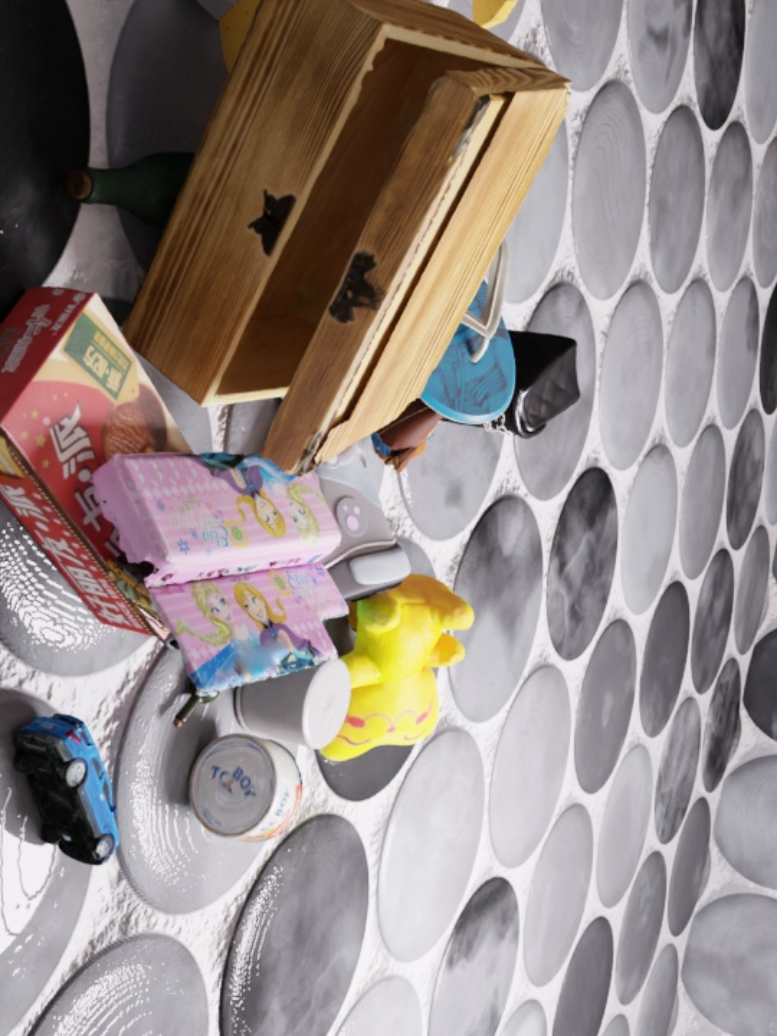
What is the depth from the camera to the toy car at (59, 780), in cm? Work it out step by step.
Edges: (41, 715), (99, 864)
Physical size parallel to the image plane ≈ 11.1 cm
Size in the image = √((99 − 41)² + (864 − 715)²) = 160 px
Focal length ≈ 1320 px
Depth = focal length × physical size ÷ size in the image = 1320 × 11.1 ÷ 160 = 91.6 cm
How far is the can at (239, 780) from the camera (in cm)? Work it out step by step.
Edges: (188, 787), (304, 787)
Physical size parallel to the image plane ≈ 9.4 cm
Size in the image = 304 − 188 = 116 px
Depth = focal length × physical size ÷ size in the image = 1320 × 9.4 ÷ 116 = 107.0 cm
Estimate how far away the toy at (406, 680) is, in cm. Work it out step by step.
Edges: (421, 574), (383, 746)
Physical size parallel to the image plane ≈ 16.3 cm
Size in the image = √((421 − 383)² + (746 − 574)²) = 176 px
Depth = focal length × physical size ÷ size in the image = 1320 × 16.3 ÷ 176 = 122.2 cm
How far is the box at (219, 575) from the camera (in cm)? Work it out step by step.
Edges: (116, 533), (341, 534)
Physical size parallel to the image plane ≈ 15.2 cm
Size in the image = √((341 − 116)² + (534 − 533)²) = 225 px
Depth = focal length × physical size ÷ size in the image = 1320 × 15.2 ÷ 225 = 89.2 cm
